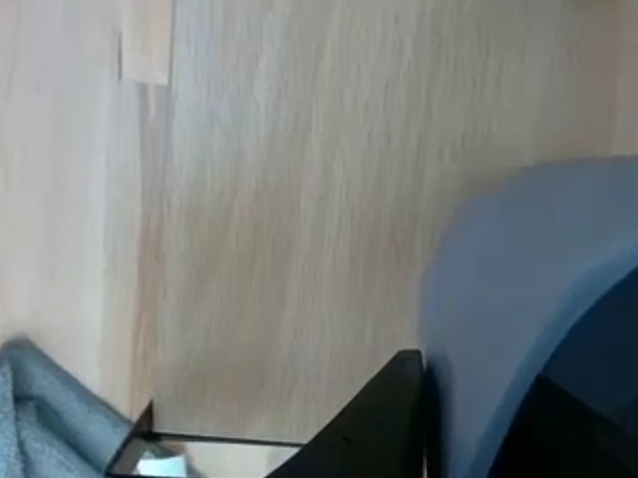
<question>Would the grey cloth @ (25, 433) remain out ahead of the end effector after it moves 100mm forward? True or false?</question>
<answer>true</answer>
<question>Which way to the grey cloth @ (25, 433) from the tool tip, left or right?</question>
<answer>left</answer>
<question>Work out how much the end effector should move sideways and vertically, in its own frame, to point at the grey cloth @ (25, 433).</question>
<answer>left 186mm; down 121mm</answer>
